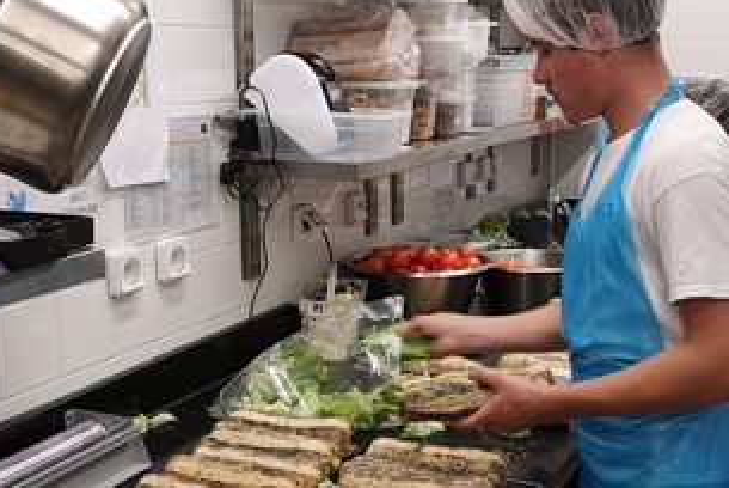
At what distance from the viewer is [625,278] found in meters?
1.82

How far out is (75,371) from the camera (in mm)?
2062

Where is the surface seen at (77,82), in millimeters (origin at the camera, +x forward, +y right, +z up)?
(1274, -327, 183)

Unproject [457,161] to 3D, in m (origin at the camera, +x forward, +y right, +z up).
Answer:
(3.78, 0.33, 0.29)

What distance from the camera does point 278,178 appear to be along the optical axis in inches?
103

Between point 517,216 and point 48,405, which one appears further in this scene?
point 517,216

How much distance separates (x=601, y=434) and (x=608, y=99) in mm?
606

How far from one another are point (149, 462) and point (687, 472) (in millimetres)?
962

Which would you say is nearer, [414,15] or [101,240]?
[101,240]

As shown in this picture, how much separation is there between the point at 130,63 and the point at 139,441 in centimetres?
85

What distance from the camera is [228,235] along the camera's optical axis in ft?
8.25

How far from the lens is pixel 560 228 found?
13.3 feet

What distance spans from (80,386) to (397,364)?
0.67 metres

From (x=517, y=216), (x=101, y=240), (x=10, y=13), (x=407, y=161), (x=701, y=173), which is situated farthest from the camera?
(x=517, y=216)

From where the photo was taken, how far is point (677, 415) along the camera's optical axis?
6.03ft

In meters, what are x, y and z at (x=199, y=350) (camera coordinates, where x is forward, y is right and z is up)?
(2.36, -0.36, -0.23)

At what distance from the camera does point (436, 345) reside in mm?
2279

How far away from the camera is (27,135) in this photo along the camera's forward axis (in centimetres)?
128

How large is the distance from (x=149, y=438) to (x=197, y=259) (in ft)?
1.53

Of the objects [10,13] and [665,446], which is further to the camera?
[665,446]

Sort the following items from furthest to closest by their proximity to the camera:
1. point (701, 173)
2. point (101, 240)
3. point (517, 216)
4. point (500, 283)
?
point (517, 216)
point (500, 283)
point (101, 240)
point (701, 173)

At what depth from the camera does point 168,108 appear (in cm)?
227

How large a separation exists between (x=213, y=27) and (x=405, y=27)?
49 cm
